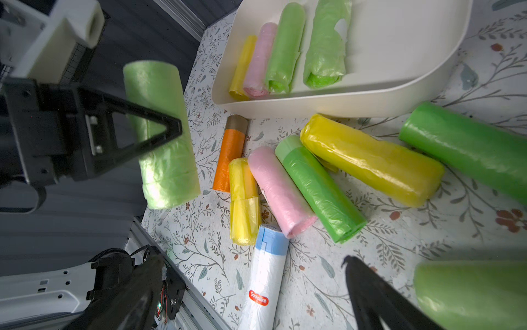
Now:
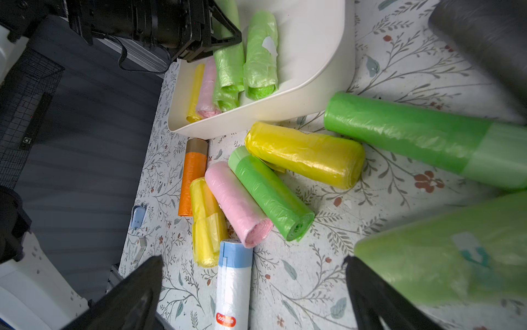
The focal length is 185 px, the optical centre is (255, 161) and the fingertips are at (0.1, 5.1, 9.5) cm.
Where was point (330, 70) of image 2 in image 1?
[427, 80]
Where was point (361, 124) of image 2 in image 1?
[452, 145]
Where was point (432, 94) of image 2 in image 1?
out of view
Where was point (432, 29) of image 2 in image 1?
out of view
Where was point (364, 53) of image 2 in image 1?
[461, 60]
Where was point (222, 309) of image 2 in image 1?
[255, 288]
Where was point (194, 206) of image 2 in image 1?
[233, 185]
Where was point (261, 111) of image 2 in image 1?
[325, 105]
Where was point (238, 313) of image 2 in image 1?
[271, 295]
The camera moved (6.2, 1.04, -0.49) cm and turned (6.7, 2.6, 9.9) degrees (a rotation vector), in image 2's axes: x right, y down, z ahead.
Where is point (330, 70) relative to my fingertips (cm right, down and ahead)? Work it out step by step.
Match in image 1: (427, 80)
Lens distortion: small
Corrected for the turn = (427, 80) rotated by (-6.7, -2.6, -9.9) degrees = (391, 82)
Disparity in x = 391 - 330 = 61 px
Pixels from centre = 391 - 255 = 136 px
Depth = (focal length * move right - pixels from centre * move ahead) / disparity = (185 * 6.2 - 136 * (-0.49)) / 61 = (1147 - (-66.64)) / 61 = 1213.64 / 61 = 19.9 cm
Right of the camera ~ 8.2 cm
Down from the camera ~ -9.2 cm
From the fingertips = (right, down, depth) - fingertips = (8.2, -9.2, 19.9) - (0.1, 5.1, 9.5) = (8.1, -14.3, 10.4) cm
Between the fingers? no
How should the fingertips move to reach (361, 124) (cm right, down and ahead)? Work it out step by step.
Match in image 1: (452, 145)
Lens distortion: small
Corrected for the turn = (452, 145) rotated by (-6.7, -2.6, -9.9) degrees = (429, 136)
Disparity in x = 429 - 361 = 68 px
Pixels from centre = 429 - 255 = 174 px
Depth = (focal length * move right - pixels from centre * move ahead) / disparity = (185 * 6.2 - 174 * (-0.49)) / 68 = (1147 - (-85.26)) / 68 = 1232.26 / 68 = 18.1 cm
Right of the camera ~ 10.4 cm
Down from the camera ~ -3.4 cm
From the fingertips = (right, down, depth) - fingertips = (10.4, -3.4, 18.1) - (0.1, 5.1, 9.5) = (10.3, -8.5, 8.6) cm
Between the fingers? no
